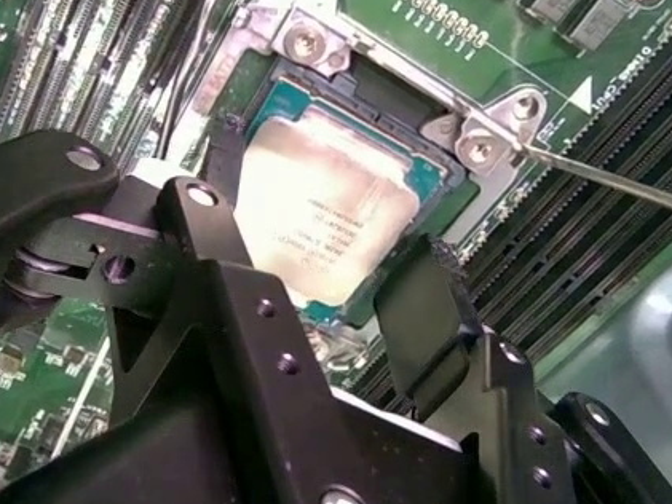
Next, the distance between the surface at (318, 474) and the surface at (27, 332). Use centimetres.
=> about 14.2cm
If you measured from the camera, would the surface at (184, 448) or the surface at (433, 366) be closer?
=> the surface at (184, 448)
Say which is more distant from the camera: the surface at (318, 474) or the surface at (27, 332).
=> the surface at (27, 332)
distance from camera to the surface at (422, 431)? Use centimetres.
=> about 9.5cm
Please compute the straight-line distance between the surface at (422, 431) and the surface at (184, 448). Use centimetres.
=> about 4.0cm
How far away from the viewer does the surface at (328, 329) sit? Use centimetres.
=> about 17.6cm
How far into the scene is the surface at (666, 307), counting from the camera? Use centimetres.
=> about 17.5cm
